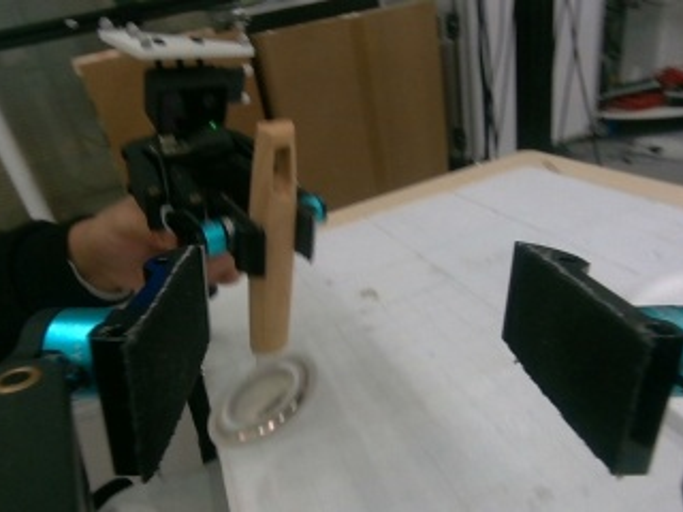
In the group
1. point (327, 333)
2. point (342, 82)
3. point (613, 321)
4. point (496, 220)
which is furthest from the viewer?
point (342, 82)

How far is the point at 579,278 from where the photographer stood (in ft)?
0.279

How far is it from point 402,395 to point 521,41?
1.368m

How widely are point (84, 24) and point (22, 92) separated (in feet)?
5.019

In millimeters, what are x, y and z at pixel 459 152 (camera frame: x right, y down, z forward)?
(593, -524, 2388)

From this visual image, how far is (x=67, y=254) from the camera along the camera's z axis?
30.8 cm

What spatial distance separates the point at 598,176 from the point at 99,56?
1.704 m

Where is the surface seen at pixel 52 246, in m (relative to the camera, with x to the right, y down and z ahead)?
(-0.203, -0.007, 0.311)

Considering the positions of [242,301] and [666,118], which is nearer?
[242,301]

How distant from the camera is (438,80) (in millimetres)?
2064

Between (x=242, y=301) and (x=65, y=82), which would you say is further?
(x=65, y=82)

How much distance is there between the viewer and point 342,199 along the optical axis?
81.04 inches

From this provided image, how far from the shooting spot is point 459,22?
207.6 cm

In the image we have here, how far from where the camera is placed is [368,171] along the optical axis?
2062mm

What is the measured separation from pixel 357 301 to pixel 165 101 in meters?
0.269

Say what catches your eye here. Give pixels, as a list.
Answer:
- round metal ring (265, 402)

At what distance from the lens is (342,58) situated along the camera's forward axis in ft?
6.078

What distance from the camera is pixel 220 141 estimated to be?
0.262 metres
